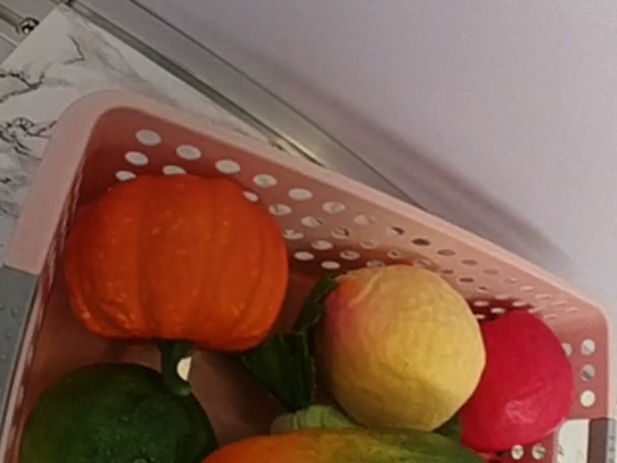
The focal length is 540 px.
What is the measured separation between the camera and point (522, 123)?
10.54 inches

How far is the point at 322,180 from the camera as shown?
19.1 centimetres

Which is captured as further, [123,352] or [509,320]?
[509,320]

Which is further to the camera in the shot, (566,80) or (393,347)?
(566,80)

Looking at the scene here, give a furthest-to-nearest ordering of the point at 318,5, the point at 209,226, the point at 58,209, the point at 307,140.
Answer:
the point at 307,140
the point at 318,5
the point at 209,226
the point at 58,209

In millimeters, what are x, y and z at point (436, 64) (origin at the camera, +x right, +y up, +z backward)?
(65, 85, -260)

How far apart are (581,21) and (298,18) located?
0.462 ft

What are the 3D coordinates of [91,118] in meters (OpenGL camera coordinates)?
(-0.065, 0.035, -0.152)

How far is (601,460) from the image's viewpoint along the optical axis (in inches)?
9.53

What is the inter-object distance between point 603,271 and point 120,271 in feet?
1.041

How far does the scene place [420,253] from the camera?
236 mm

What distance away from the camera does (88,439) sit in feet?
0.493

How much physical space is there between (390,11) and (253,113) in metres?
0.101

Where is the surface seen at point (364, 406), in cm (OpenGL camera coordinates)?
(2.3, -6.9, -20.4)

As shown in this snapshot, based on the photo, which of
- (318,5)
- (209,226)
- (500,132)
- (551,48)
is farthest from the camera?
(500,132)

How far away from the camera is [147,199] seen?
6.24 inches

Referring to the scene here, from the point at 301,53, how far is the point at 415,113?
7.1cm

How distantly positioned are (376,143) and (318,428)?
199 millimetres

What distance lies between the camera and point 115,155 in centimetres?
18.3

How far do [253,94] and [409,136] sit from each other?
94 millimetres

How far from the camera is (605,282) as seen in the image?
34.1 cm

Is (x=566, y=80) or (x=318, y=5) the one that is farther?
(x=318, y=5)

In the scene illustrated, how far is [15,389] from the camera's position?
138 mm
